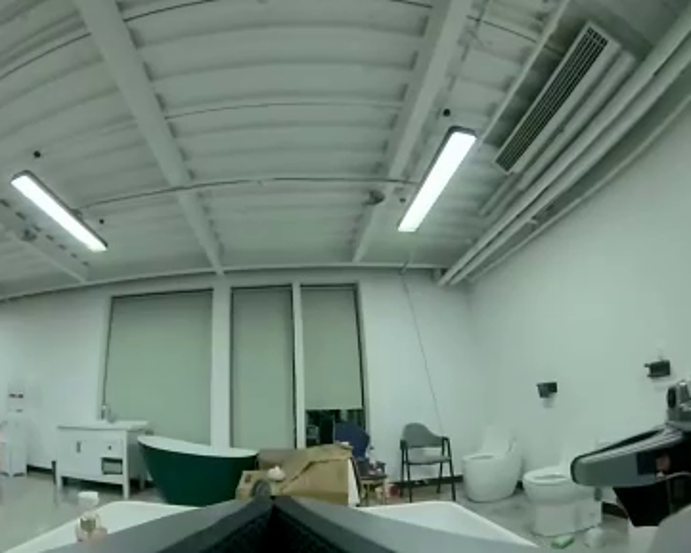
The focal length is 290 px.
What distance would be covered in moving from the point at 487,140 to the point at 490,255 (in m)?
1.584

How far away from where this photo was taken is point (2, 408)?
2.024 metres

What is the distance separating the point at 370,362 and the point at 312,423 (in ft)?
3.334

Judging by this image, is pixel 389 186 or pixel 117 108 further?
pixel 389 186

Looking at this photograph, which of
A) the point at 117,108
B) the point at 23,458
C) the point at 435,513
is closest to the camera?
the point at 435,513

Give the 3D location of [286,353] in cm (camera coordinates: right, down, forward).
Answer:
(-71.5, 93.5, 344.2)

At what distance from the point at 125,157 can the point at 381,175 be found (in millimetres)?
2153

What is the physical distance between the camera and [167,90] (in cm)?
160.6

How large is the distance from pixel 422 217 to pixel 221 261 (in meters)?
2.349

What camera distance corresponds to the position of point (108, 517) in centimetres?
58.9

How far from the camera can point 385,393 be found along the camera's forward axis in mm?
3312

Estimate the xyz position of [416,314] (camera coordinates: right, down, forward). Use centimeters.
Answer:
(92.2, 47.1, 382.2)

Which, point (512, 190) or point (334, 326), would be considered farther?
point (334, 326)

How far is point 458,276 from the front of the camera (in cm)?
385.4

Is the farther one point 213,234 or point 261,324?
point 261,324

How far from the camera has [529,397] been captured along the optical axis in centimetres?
281.4

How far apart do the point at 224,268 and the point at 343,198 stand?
1684 millimetres

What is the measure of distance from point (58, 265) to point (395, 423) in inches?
180.71

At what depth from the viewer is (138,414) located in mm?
2677

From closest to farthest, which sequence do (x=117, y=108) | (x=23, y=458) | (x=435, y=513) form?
(x=435, y=513) → (x=117, y=108) → (x=23, y=458)

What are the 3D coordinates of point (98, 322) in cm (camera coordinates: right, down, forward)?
(-330.2, 45.5, 299.7)

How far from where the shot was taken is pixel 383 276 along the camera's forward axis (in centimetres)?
398.8

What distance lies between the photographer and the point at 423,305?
389.8 cm
